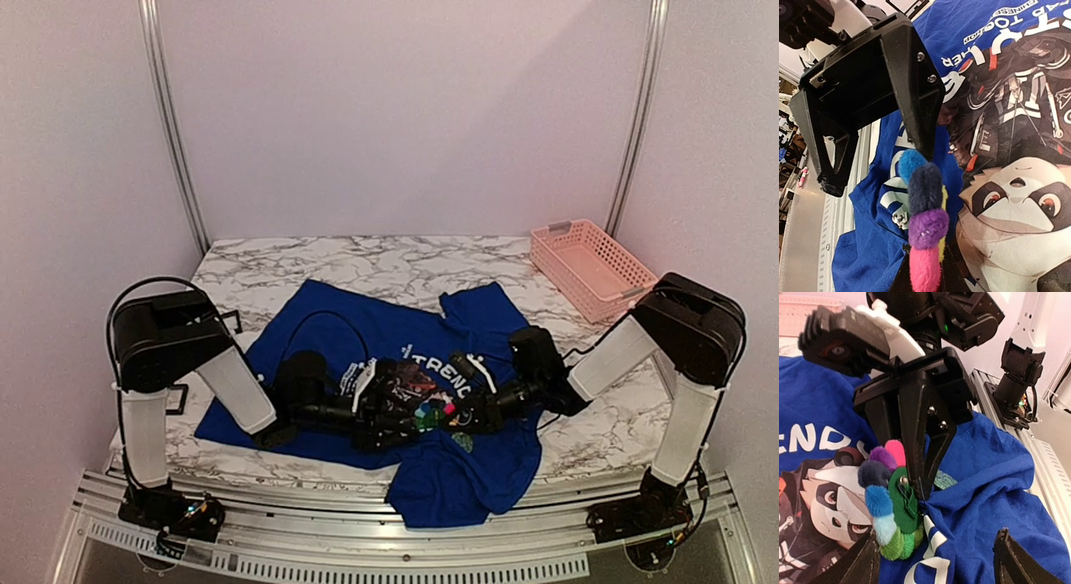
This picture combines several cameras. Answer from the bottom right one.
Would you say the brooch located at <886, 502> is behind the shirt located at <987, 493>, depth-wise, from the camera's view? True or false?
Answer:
False.
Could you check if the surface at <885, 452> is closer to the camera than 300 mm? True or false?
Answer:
True.
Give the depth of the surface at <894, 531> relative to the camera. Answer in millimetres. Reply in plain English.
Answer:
The distance between the lens and the surface at <894, 531> is 102 mm.
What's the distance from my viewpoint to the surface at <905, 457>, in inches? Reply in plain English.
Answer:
The range from the camera to the surface at <905, 457> is 5.3 in.
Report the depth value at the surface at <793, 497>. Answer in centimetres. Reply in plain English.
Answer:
The range from the camera to the surface at <793, 497> is 13.2 cm.
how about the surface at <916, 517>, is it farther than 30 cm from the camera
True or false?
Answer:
False.
